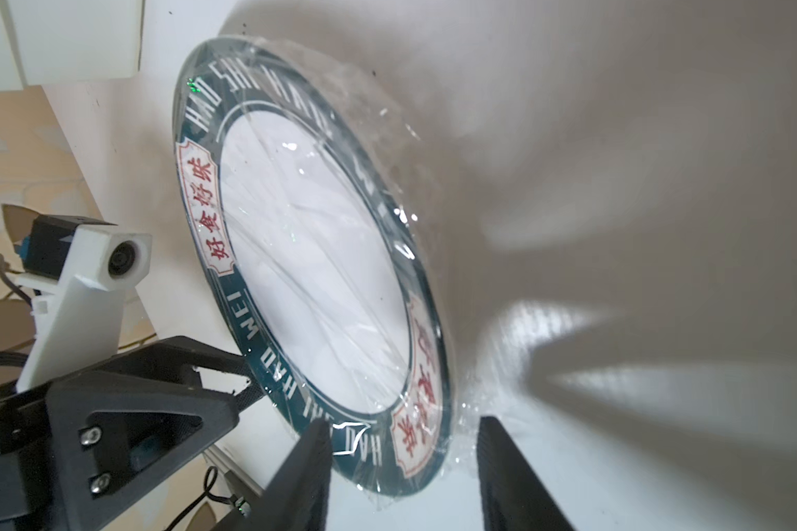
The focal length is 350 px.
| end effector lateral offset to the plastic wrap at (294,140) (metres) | left: 0.036 |
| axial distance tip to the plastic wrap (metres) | 0.057 |
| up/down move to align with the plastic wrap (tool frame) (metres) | up: 0.064 |
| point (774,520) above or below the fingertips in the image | below |
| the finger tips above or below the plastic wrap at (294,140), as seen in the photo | below |
